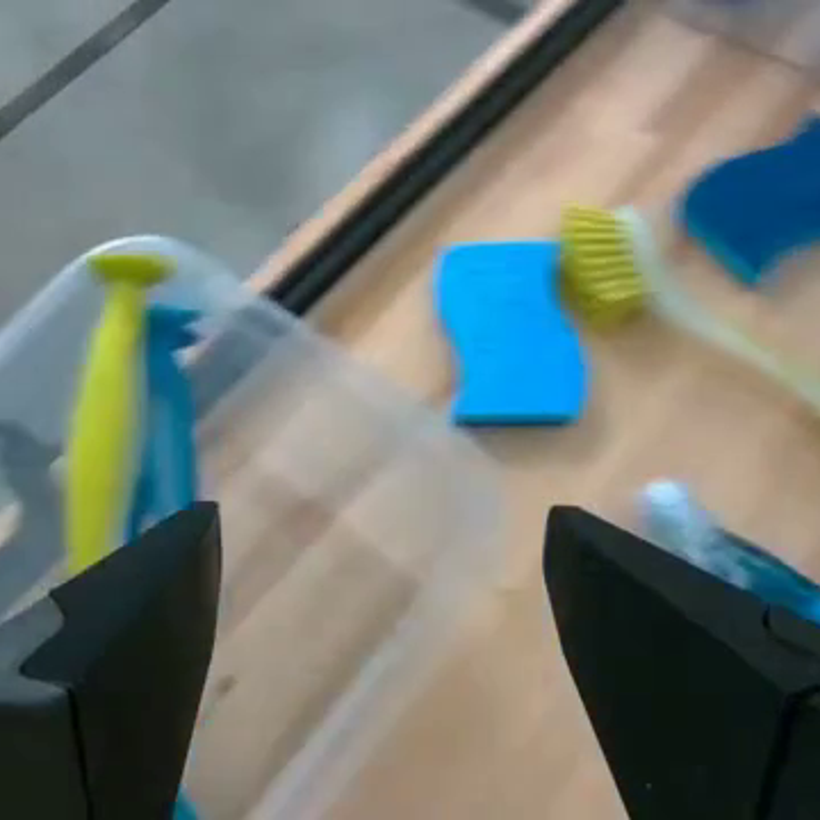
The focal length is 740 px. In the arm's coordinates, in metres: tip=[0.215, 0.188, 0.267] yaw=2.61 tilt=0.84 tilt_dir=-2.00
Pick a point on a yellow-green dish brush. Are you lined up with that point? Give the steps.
Yellow-green dish brush: at (108, 390)
Going straight down, the gripper lands at: (419, 726)
Gap right in the image ≈ -0.097 m
Gap up in the image ≈ 0.090 m
Image right, in the arm's axes = (cos(yaw), sin(yaw)) = (cos(2.61), sin(2.61)) = (-0.862, 0.507)
Image up, in the arm's axes = (-sin(yaw), cos(yaw)) = (-0.507, -0.862)
Move = gap right × image right + gap up × image up = -0.097 × (-0.862, 0.507) + 0.090 × (-0.507, -0.862) = (0.038, -0.127) m
Target = tip + move = (0.215, 0.188) + (0.038, -0.127) = (0.253, 0.061) m
Length of the move = √(0.038² + (-0.127)²) = 0.133 m
Lined up (within 0.02 m)? 0.133 ≥ 0.02, so no
